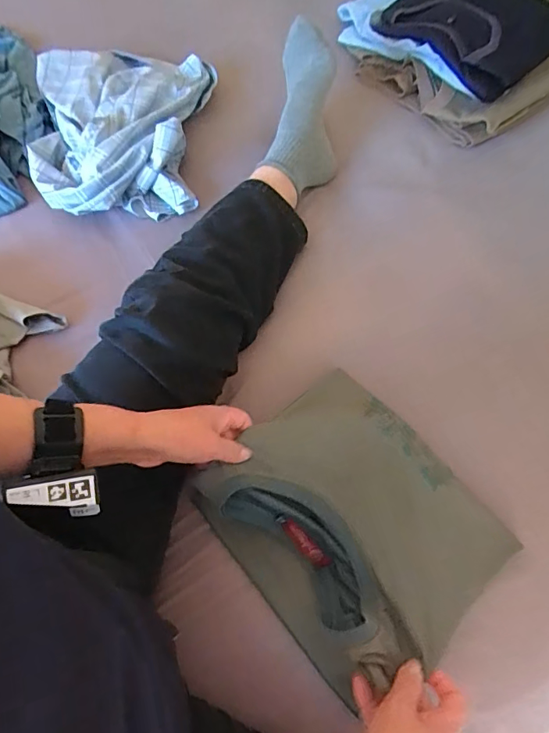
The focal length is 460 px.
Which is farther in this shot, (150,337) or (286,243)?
(286,243)

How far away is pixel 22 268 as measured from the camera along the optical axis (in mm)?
711

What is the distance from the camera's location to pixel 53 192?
2.269ft

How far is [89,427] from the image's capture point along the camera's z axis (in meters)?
0.389

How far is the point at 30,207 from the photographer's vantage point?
750 millimetres

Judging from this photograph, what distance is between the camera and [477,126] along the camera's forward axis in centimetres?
76.5

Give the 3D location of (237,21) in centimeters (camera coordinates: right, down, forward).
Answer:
(-8.3, -75.9, 108.1)

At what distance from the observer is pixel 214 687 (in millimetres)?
455

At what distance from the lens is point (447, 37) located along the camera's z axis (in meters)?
0.790

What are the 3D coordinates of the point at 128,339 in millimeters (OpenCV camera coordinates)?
(-157, -28, 501)

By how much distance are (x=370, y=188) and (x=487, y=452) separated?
0.432 meters

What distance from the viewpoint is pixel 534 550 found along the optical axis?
509 mm

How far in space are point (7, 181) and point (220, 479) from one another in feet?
1.950

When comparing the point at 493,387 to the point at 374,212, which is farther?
the point at 374,212

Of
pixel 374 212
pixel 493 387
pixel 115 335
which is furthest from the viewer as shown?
pixel 374 212

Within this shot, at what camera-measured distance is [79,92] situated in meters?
0.790

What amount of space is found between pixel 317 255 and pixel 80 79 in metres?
0.510

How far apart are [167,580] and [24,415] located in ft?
0.843

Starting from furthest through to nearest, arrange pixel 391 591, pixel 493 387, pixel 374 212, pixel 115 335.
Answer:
1. pixel 374 212
2. pixel 493 387
3. pixel 115 335
4. pixel 391 591

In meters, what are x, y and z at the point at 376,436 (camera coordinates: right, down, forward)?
(0.113, 0.078, 0.510)

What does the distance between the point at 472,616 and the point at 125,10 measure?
1.412m

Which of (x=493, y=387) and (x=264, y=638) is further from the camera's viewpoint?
(x=493, y=387)

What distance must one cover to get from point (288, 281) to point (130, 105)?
384 mm
